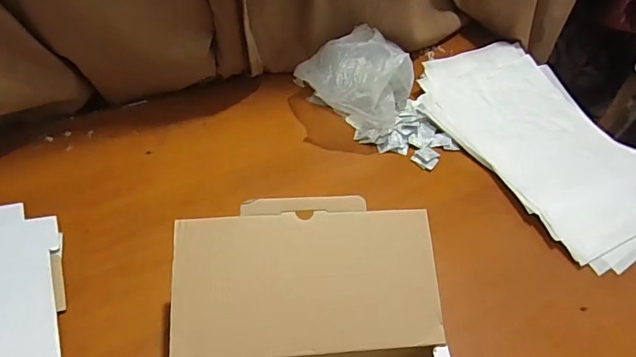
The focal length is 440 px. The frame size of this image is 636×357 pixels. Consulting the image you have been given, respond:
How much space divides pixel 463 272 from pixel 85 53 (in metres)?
0.62

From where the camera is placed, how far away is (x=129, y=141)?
0.71m

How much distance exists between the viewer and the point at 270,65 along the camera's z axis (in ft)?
2.61

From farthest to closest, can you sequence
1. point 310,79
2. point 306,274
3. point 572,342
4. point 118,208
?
point 310,79 > point 118,208 > point 572,342 > point 306,274

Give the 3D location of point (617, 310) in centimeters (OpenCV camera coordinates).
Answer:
(40.3, 17.8, 59.4)

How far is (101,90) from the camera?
0.69 meters

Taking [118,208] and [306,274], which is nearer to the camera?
[306,274]

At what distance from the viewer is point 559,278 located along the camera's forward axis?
0.61 metres

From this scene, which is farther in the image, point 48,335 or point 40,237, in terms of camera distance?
point 40,237

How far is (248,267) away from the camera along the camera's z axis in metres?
0.47

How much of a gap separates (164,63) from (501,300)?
60.2 centimetres

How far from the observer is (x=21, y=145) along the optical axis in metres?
0.68

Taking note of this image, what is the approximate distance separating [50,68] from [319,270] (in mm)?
475

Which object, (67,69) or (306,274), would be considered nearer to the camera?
(306,274)

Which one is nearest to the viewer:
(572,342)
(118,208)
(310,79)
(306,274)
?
(306,274)

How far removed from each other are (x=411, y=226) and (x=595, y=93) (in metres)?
1.35

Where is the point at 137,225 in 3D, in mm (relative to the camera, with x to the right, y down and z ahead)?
(-255, 66, 622)

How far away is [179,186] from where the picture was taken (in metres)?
0.67

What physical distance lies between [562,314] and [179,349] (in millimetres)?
482

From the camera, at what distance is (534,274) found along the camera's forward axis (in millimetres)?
612

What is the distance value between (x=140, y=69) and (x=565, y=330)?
27.64 inches

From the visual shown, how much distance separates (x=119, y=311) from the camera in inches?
21.60

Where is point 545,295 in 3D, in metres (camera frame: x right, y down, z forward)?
(0.307, 0.159, 0.596)
